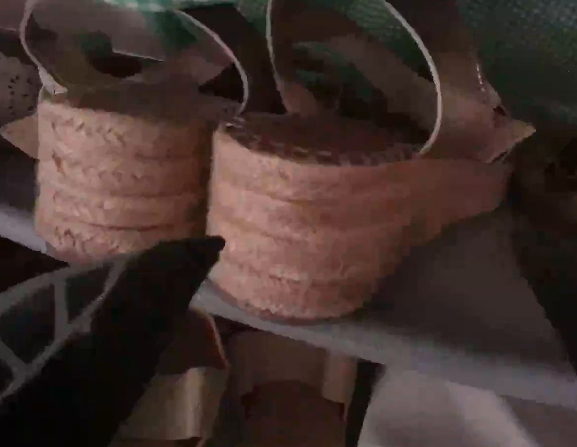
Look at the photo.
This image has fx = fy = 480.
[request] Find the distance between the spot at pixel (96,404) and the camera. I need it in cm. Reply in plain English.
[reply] 8.5 centimeters.
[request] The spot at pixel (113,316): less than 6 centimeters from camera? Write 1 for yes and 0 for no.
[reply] 0
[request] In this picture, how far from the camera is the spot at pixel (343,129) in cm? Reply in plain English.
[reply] It's about 17.9 centimeters away.
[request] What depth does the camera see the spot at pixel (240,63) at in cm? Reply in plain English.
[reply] Maybe 19.0 centimeters.
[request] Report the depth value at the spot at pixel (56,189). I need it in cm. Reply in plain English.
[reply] Roughly 16.6 centimeters.
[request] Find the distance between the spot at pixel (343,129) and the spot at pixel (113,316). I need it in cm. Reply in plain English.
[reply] Looks like 11.6 centimeters.
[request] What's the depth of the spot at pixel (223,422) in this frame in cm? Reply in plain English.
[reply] Roughly 31.8 centimeters.
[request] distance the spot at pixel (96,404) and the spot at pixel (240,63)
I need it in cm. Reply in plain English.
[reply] Just about 14.1 centimeters.
